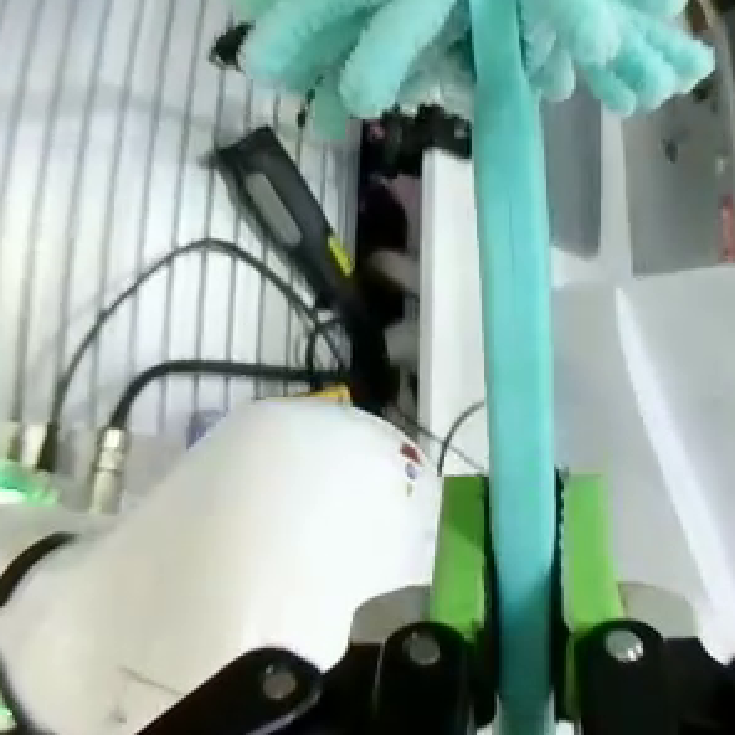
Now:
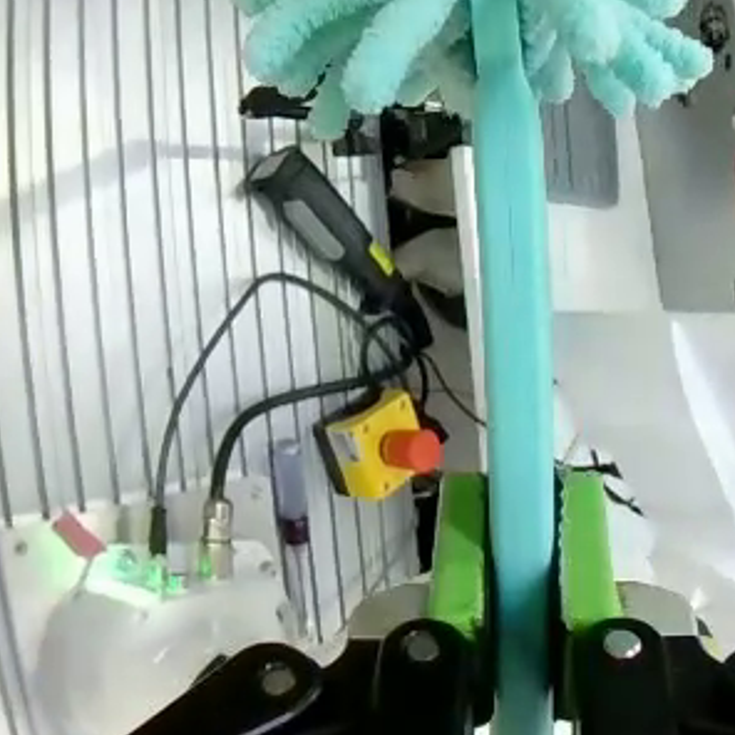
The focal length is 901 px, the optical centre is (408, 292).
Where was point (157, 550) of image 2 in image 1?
[43, 467]
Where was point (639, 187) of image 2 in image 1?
[624, 247]
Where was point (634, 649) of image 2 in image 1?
on the gripper
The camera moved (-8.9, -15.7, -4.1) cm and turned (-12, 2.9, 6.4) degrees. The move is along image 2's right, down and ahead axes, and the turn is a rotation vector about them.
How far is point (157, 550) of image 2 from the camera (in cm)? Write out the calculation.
Same point in image 1: (43, 467)
Lens distortion: too large to triangulate
Depth by eye ~ 62.2 cm
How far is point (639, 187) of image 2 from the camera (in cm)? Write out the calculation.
Same point in image 1: (624, 247)
Lens distortion: small
Without the rotation = (624, 247) rotated by (12, -2.9, -6.4) degrees = (566, 33)
Disparity in y = 33 - 187 = -154 px
Pixels from centre = 33 - 292 = -259 px
Depth = (focal length * move down - pixels from centre * move ahead) / disparity = (901 * (-15.7) - (-259) * (-4.1)) / (-154) = (-14145.7 - 1061.9) / (-154) = -15207.6 / (-154) = 98.8 cm
